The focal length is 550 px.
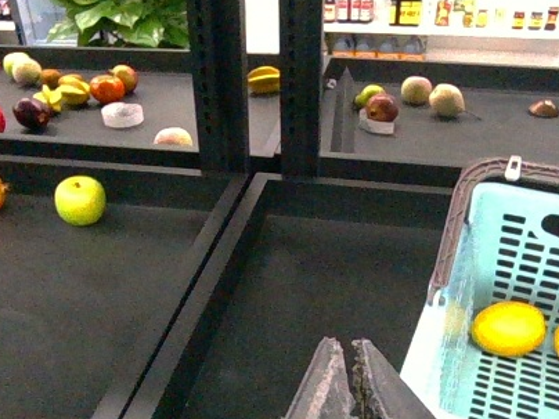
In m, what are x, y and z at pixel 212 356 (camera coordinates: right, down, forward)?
(-0.083, 0.181, 0.673)

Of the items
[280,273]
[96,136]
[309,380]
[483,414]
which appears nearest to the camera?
[309,380]

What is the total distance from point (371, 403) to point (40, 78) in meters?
1.777

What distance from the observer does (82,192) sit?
929mm

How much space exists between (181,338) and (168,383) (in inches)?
2.62

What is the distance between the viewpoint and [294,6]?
841mm

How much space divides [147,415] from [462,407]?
0.333m

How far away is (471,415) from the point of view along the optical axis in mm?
576

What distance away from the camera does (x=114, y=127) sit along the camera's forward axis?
4.499ft

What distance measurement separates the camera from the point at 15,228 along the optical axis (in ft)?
3.110

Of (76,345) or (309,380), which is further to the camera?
(76,345)

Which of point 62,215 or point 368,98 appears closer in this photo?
point 62,215

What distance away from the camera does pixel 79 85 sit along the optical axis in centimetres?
152.4

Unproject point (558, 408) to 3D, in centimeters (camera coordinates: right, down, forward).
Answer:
(30.4, 21.7, 58.1)

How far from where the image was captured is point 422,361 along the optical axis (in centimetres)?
39.9

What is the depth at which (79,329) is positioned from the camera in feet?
2.361

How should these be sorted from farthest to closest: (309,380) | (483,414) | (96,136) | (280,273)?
1. (96,136)
2. (280,273)
3. (483,414)
4. (309,380)

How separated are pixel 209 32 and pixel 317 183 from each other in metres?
0.296

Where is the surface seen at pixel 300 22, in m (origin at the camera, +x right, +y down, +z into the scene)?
(0.033, -0.282, 0.851)

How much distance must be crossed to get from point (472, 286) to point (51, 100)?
3.957 feet

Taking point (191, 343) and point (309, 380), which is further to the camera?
point (191, 343)

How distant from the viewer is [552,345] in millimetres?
664

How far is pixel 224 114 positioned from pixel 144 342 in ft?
1.500
